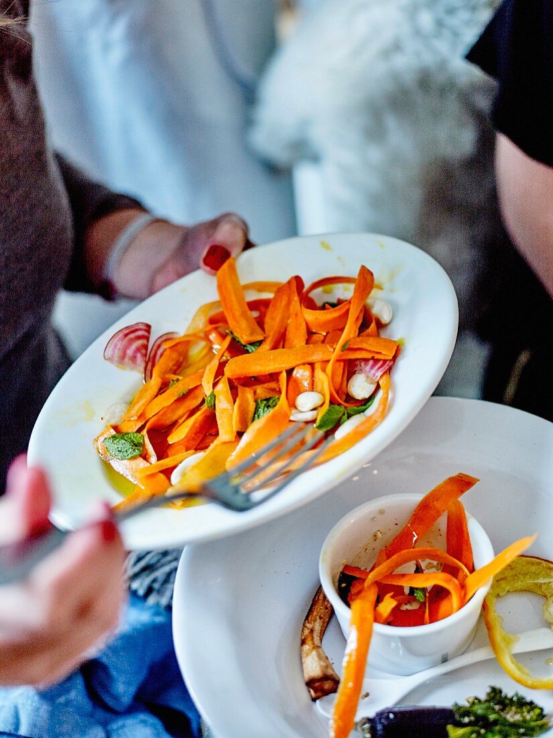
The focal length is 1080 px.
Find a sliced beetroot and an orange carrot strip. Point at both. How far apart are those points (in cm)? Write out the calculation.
Sliced beetroot: pixel (129, 347), depth ≈ 66.3 cm
Orange carrot strip: pixel (352, 319), depth ≈ 62.9 cm
Gap across the image ≈ 13.5 cm
Depth gap = 66.3 − 62.9 = 3.4 cm
Distance = √(gap across the image² + depth gap²) = √(13.5² + 3.4²) = 13.9 cm
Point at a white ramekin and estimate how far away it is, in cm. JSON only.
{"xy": [364, 552], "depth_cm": 59.2}
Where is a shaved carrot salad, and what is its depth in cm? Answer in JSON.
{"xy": [249, 380], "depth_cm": 63.9}
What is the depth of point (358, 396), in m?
0.599
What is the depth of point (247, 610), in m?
0.589
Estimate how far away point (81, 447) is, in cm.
61.1
